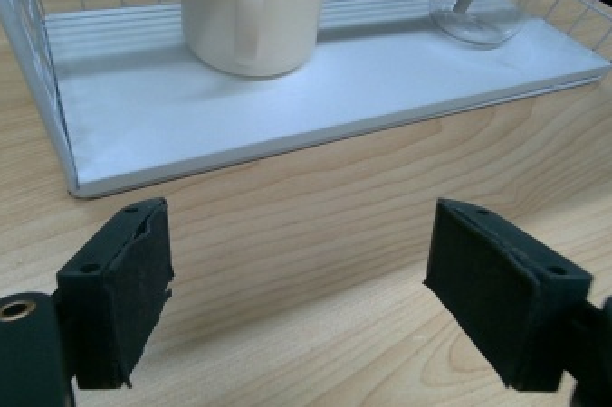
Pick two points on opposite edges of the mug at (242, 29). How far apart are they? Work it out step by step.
Actual size ≈ 7.8 cm
Edge pixels: (183, 29), (317, 29)
Size in pixels = 317 - 183 = 134 px
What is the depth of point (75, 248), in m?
0.173
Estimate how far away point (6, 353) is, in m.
0.055
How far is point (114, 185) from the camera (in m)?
0.186
